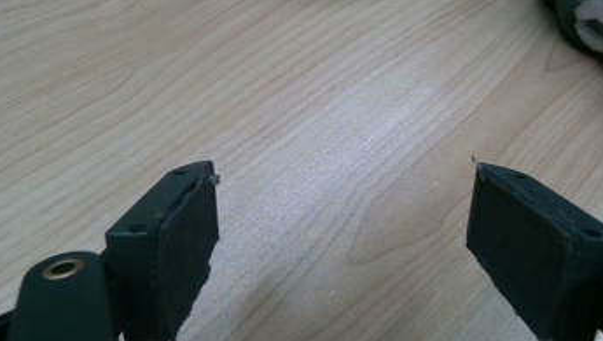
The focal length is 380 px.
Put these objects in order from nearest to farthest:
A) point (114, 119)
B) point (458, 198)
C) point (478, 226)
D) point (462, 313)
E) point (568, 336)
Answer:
point (568, 336), point (478, 226), point (462, 313), point (458, 198), point (114, 119)

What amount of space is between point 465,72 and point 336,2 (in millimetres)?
78

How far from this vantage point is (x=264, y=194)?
0.457ft

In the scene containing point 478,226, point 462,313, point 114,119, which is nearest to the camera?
point 478,226

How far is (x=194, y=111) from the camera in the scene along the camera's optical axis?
0.162 metres

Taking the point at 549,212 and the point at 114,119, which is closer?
the point at 549,212

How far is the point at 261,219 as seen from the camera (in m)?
0.134

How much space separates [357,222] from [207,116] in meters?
0.078

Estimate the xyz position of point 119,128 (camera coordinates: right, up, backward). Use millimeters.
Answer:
(-76, 18, -159)

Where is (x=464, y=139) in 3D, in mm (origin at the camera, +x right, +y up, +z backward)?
(64, 12, -149)

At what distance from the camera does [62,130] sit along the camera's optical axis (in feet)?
0.525

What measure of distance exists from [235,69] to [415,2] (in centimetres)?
10.1

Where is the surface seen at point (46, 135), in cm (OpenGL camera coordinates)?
(-10.6, 1.5, -15.9)

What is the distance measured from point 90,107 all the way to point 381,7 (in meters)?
0.149

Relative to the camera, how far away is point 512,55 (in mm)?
173

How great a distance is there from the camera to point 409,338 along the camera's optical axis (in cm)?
11.1

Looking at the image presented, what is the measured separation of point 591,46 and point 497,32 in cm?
3.9

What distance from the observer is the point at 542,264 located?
70 mm

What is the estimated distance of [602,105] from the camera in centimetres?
15.4

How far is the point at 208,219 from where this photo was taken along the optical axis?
9.4 cm

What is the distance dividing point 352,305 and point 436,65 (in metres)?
0.114

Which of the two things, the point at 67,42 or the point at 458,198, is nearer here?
the point at 458,198

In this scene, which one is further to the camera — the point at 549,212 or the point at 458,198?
the point at 458,198
